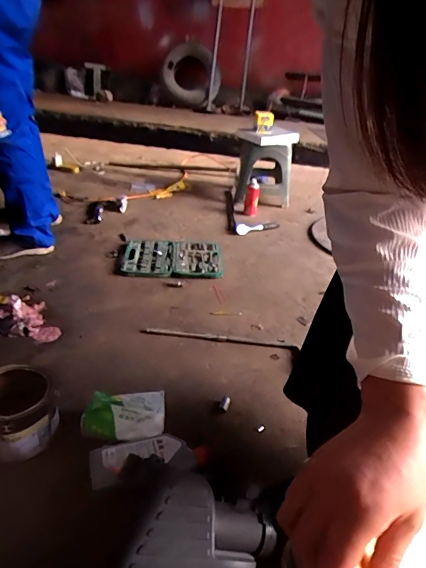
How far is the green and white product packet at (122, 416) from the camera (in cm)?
90.1
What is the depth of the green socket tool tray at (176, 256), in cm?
159.2
